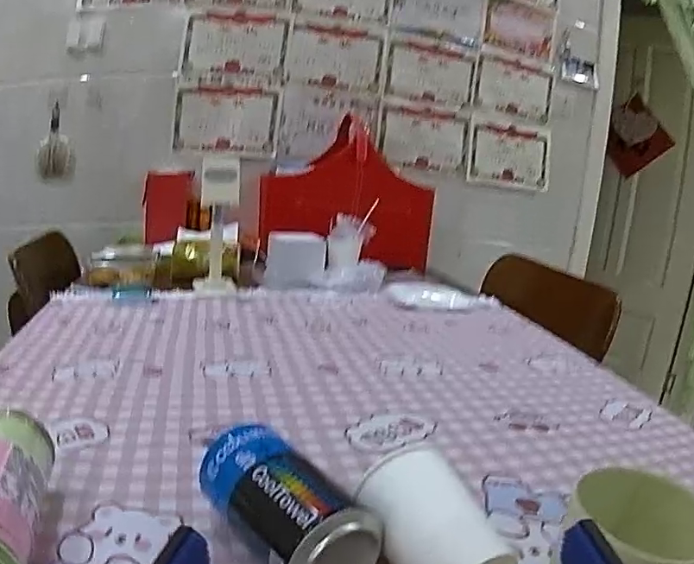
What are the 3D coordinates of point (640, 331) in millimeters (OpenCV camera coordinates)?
(1373, 182, 2226)

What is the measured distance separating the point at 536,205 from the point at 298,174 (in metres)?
0.792

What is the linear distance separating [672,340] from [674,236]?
0.480 meters

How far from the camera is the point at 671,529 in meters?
0.208

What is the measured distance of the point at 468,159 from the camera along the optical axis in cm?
150.5

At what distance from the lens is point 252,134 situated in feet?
4.436

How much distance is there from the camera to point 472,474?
40.7 centimetres

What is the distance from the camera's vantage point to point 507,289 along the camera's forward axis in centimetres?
119.6

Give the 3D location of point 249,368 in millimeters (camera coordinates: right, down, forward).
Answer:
(-111, 95, 589)

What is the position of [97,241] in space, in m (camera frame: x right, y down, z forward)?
(-0.660, -0.132, 1.308)

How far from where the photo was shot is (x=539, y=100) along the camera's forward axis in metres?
1.515

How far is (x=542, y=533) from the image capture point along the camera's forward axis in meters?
0.330

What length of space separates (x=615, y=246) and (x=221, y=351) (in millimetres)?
2220

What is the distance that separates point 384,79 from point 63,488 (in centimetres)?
131.6

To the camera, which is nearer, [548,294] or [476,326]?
[476,326]

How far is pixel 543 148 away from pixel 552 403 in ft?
3.931

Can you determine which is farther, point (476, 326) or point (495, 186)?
point (495, 186)

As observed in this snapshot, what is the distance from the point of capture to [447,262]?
1.563 metres

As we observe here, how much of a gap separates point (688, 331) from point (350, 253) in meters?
1.810

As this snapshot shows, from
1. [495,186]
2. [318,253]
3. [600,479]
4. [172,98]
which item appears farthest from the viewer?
[495,186]

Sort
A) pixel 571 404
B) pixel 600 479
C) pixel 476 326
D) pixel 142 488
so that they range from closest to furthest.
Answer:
pixel 600 479 → pixel 142 488 → pixel 571 404 → pixel 476 326

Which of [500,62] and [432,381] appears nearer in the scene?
[432,381]

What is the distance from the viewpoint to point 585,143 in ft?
5.191
